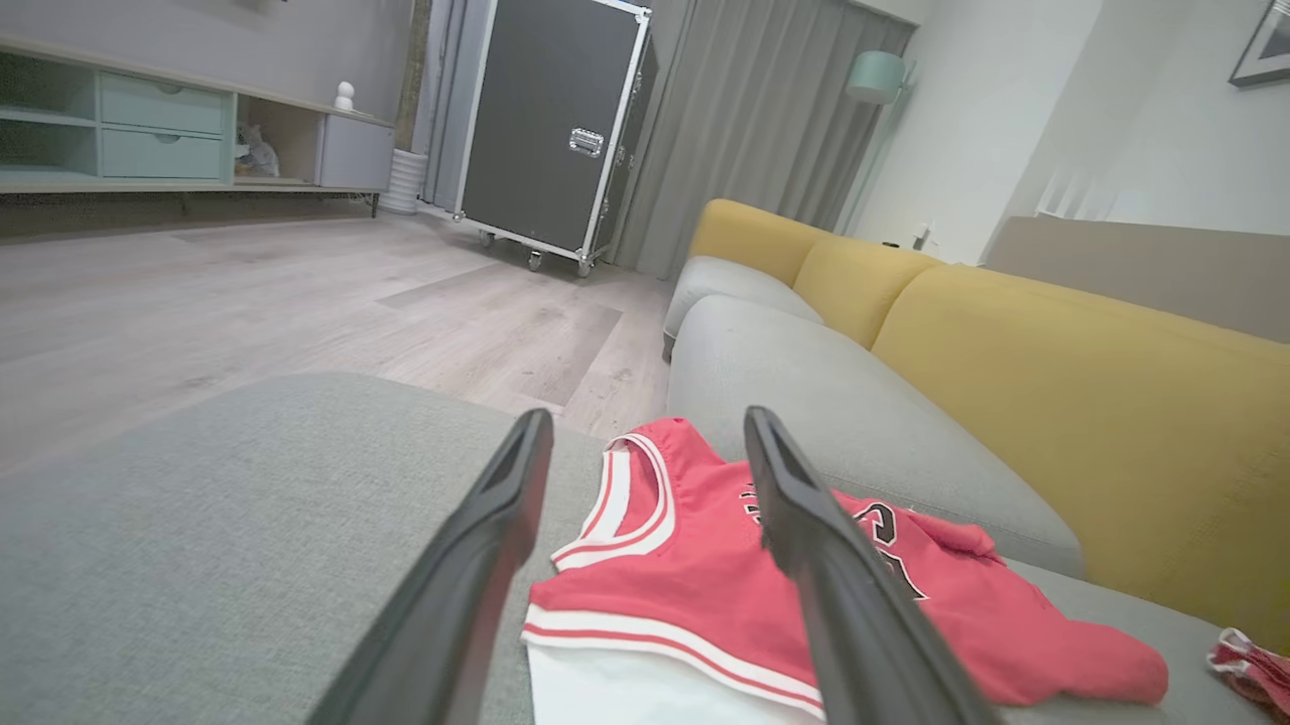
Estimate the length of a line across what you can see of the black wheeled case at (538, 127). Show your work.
Physical size ≈ 71.4 cm
Edges: (472, 115), (618, 143)
Size in the image = √((618 - 472)² + (143 - 115)²) = 149 px
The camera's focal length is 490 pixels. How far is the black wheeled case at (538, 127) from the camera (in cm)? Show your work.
Depth = focal length × physical size / size in the image = 490 × 71.4 / 149 = 234.8 cm
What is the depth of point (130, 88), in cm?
128.1
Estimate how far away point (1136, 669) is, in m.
0.298
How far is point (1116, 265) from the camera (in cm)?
118.3
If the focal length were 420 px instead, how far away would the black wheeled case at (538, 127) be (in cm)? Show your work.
Depth = focal length × physical size / size in the image = 420 × 71.4 / 149 = 201.3 cm
